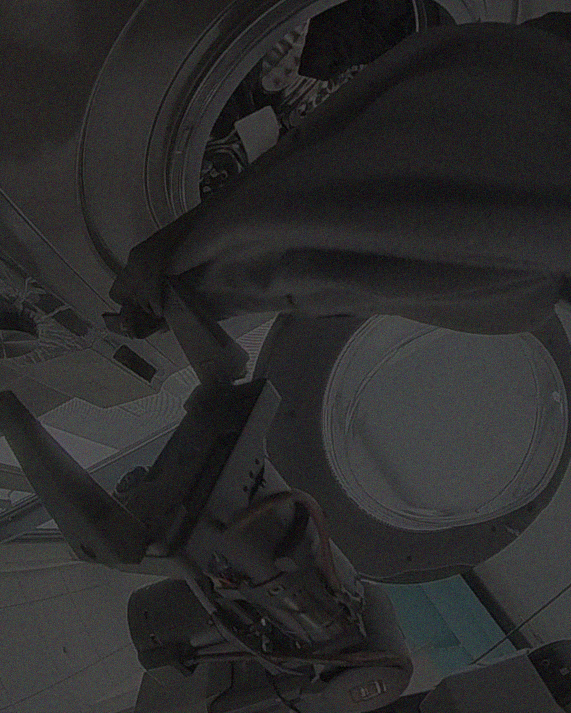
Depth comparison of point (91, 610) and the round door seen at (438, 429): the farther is point (91, 610).
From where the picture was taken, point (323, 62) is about 18.3 inches away.
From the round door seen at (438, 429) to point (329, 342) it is 6.8 inches.
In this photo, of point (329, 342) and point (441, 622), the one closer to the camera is point (329, 342).
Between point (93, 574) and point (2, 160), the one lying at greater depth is point (93, 574).
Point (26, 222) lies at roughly 9.7 inches from the camera.
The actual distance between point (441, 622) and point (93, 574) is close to 112.4 inches.
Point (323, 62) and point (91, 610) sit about 163.2 inches from each other.
